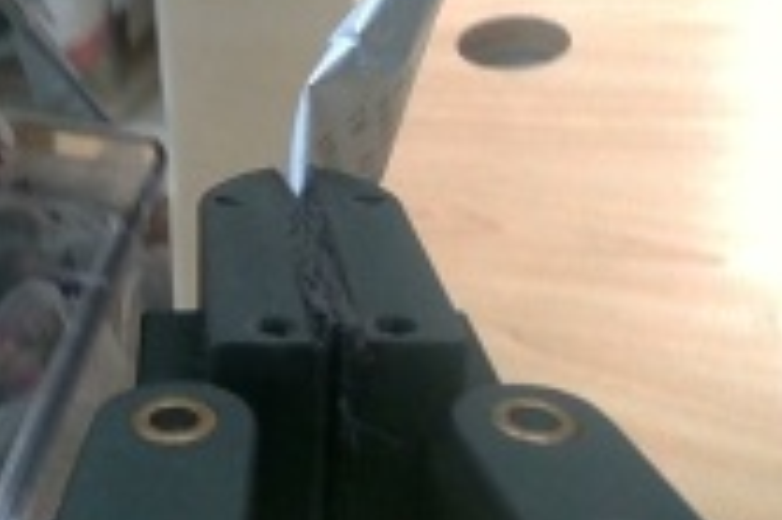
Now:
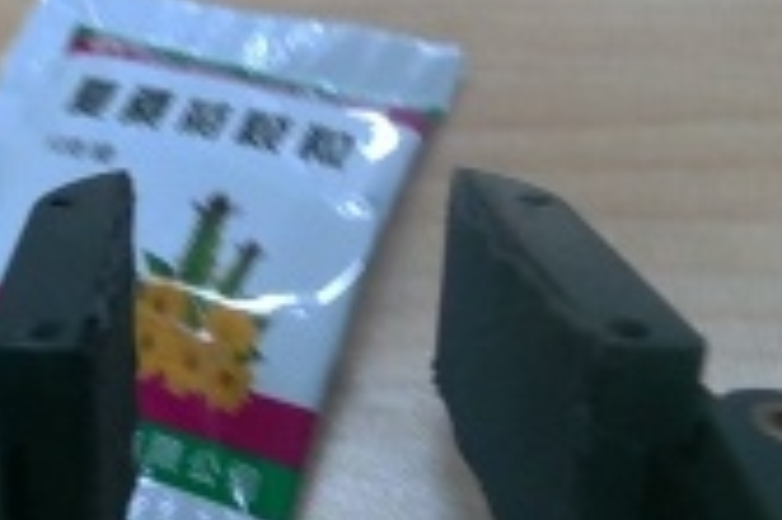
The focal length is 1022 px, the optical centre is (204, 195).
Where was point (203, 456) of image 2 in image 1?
out of view
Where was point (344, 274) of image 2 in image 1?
out of view
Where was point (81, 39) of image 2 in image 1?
out of view
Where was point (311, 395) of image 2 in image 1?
out of view
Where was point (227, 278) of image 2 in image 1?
out of view
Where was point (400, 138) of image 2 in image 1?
out of view
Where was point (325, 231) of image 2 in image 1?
out of view
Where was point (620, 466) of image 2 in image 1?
on the gripper
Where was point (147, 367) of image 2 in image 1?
out of view
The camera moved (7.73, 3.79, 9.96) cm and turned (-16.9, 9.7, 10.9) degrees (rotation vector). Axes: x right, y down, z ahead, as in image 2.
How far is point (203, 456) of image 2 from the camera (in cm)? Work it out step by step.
Same point in image 1: out of view, so can't triangulate
Depth ≈ 12.3 cm
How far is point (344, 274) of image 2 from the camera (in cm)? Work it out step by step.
Same point in image 1: out of view, so can't triangulate
Depth ≈ 13.0 cm
